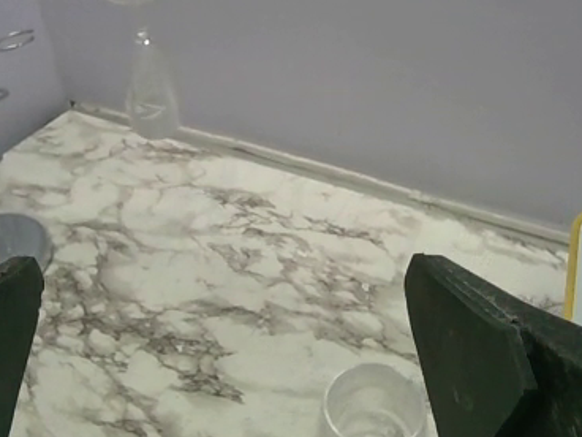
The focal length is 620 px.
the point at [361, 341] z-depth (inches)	24.4
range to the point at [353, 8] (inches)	27.2
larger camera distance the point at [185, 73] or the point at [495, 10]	point at [185, 73]
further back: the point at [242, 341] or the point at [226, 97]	point at [226, 97]
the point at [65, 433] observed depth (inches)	21.8
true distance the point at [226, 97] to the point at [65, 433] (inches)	19.4
